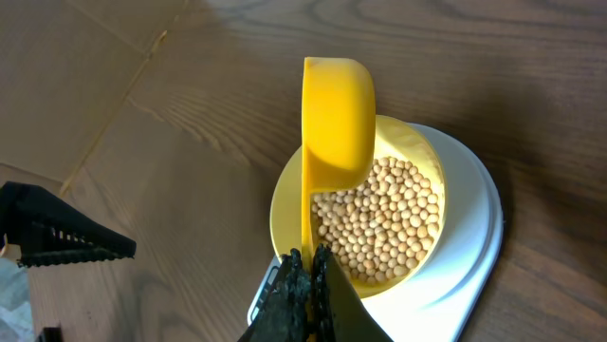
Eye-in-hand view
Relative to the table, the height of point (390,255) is 0.045 m.
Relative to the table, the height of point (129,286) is 0.000 m.
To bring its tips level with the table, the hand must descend 0.163 m.
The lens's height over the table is 0.245 m.
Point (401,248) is 0.046 m above the table.
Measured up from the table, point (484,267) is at 0.022 m.
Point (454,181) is 0.041 m above the table.
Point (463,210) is 0.039 m above the table.
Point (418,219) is 0.046 m above the table.
